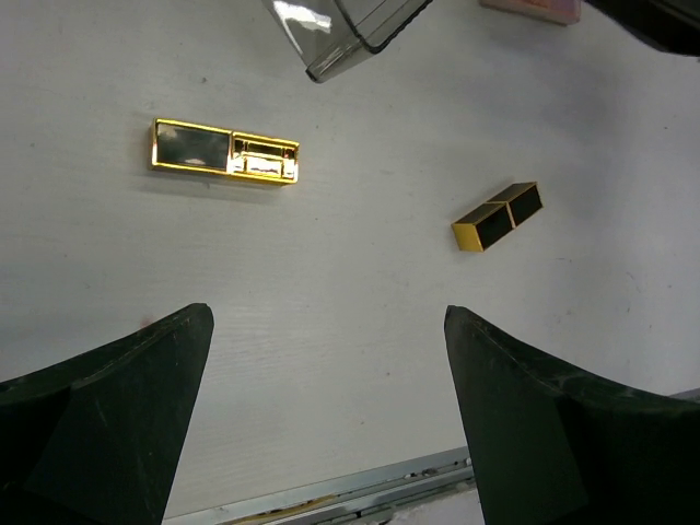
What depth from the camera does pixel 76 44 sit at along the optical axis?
0.660ft

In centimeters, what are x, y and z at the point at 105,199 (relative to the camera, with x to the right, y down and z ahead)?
(-11.8, -3.3, 21.3)

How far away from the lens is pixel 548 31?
350 millimetres

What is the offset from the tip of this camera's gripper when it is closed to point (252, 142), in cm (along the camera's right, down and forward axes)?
(-4.1, -8.1, 7.4)

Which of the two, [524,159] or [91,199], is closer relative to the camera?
[91,199]

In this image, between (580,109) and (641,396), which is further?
(580,109)

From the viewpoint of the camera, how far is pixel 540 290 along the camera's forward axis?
374 millimetres

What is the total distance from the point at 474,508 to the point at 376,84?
34.0cm

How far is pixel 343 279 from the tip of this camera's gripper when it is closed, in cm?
13.2

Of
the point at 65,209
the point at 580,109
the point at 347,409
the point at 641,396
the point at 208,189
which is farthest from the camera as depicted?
the point at 580,109

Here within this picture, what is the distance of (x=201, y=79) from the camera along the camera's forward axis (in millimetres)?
229

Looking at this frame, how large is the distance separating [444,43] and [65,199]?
0.261m

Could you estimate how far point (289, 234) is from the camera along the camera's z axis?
0.854ft

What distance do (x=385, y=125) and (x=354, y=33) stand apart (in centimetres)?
12.8

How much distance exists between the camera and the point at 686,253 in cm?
49.0

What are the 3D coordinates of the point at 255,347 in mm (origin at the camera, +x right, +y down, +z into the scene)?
(-52, 48, 257)

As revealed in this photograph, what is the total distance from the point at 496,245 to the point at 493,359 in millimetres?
259

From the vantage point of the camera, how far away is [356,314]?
287mm

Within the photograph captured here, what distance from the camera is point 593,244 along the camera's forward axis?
0.405 metres

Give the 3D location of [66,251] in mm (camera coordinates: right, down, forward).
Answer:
(-134, -8, 207)

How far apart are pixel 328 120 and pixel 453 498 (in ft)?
0.998

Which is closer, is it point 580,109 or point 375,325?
point 375,325

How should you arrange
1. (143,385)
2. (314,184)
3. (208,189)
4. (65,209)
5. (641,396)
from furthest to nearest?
(314,184)
(208,189)
(65,209)
(143,385)
(641,396)

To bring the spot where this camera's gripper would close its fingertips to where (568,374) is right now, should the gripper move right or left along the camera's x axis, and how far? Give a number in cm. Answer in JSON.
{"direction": "right", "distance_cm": 5.0}

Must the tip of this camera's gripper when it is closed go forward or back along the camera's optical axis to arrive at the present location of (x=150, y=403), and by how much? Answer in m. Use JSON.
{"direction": "back", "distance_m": 0.045}

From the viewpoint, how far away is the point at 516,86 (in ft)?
1.112

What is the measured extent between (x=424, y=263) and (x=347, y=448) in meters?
0.141
